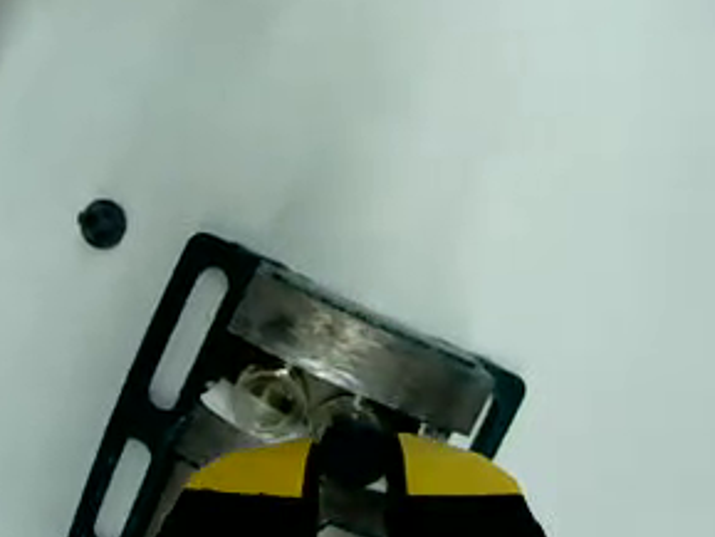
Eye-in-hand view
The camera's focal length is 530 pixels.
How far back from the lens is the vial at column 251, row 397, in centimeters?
13.9 centimeters
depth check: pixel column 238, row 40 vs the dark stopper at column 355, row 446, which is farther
Pixel column 238, row 40
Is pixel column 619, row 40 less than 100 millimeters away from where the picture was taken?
No
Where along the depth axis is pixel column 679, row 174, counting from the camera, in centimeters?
20.4 centimeters
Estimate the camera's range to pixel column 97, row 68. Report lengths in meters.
0.180 meters
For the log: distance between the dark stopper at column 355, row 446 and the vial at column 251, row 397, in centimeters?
3.4 centimeters
